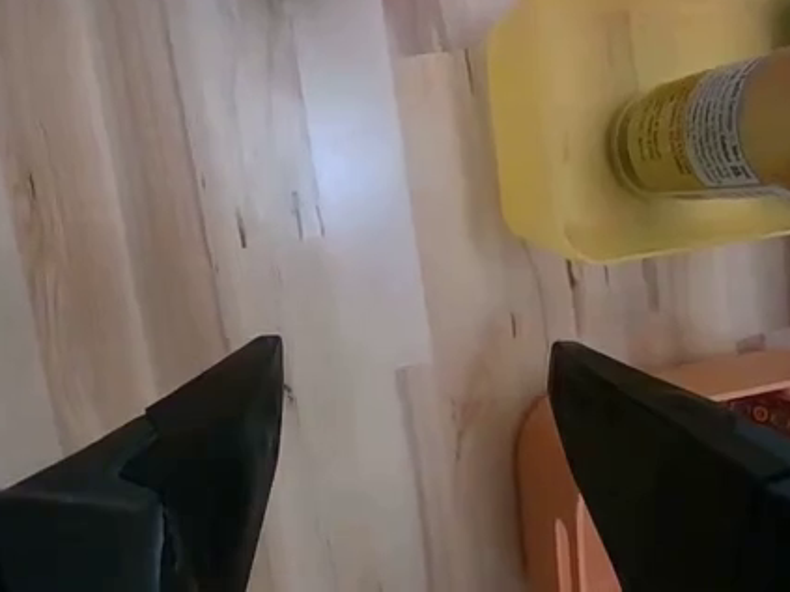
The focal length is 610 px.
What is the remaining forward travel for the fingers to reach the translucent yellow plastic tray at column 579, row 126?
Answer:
Around 22.1 centimetres.
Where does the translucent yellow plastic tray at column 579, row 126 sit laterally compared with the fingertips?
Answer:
10.0 centimetres to the right.
